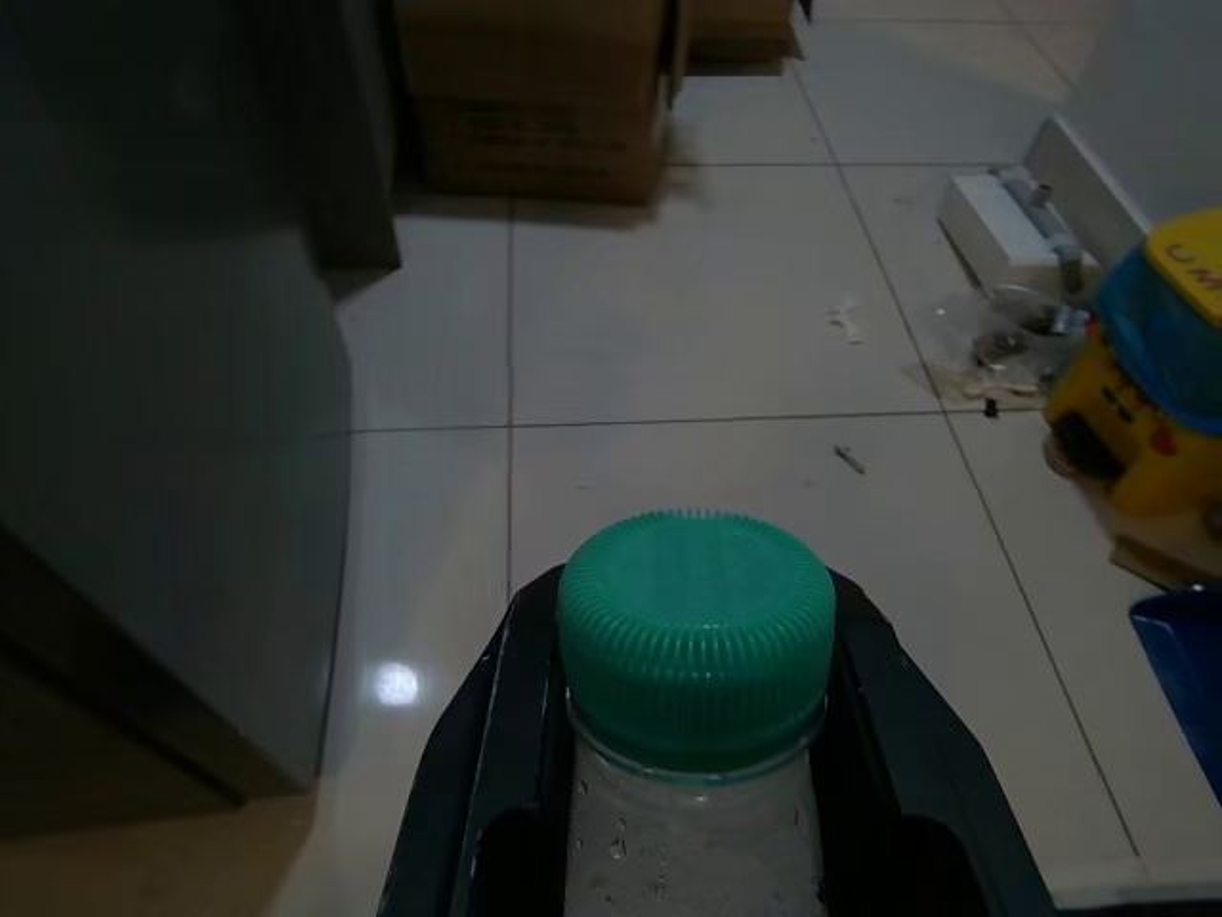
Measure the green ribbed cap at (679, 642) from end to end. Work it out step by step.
Real size: about 2.4 cm
Edges: (560, 642), (831, 642)
Apparent size = 831 - 560 = 271 px
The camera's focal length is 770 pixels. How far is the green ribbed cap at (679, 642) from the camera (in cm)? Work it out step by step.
Depth = focal length * real size / apparent size = 770 * 2.4 / 271 = 6.8 cm
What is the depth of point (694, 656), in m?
0.064
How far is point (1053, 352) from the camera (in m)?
0.912
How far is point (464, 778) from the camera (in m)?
0.067
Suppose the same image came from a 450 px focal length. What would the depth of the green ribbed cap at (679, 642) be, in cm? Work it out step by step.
Depth = focal length * real size / apparent size = 450 * 2.4 / 271 = 4.0 cm
